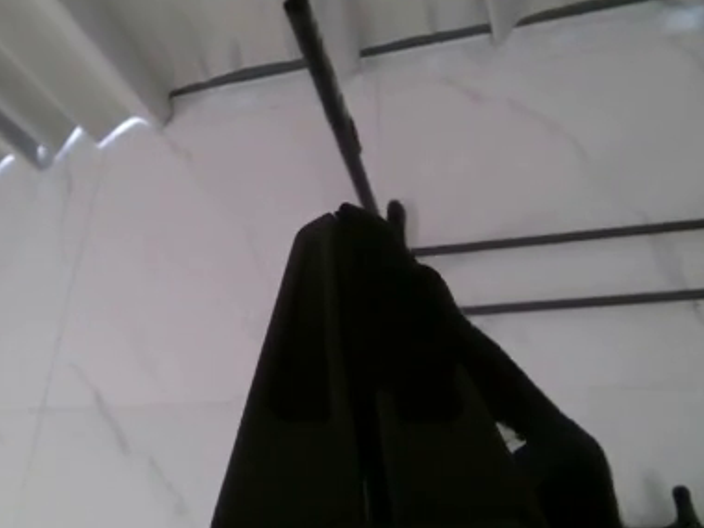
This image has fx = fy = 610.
Please tell me the depth of the spot at (558,358) as seen from the camera. (Unit: m)
1.17
Is the distance from the camera to the spot at (545,356) greater than the distance to the spot at (76,154)? Answer yes or no.
no
So how far away from us is the spot at (84,36) in this picture? (Unit: m)
1.38
Which one's further back, the spot at (666,434) or the spot at (656,0)?
spot at (656,0)
Checking: how far is the spot at (54,414) from my camera right now? (Unit: m)
1.33
